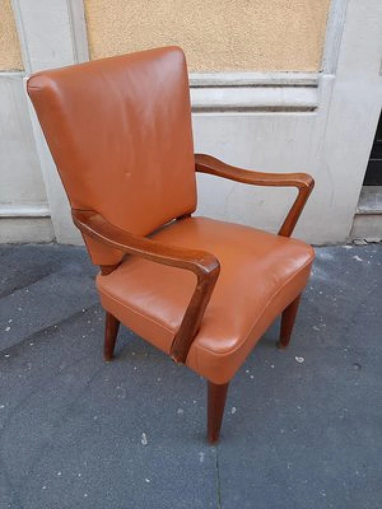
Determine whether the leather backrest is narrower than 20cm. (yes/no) no
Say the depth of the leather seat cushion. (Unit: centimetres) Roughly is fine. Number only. 167
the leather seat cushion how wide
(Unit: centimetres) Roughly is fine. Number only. 55
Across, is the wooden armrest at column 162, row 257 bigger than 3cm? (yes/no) yes
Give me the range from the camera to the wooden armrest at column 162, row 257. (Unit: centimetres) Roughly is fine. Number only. 155
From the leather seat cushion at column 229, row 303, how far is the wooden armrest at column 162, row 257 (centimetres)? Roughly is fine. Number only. 24
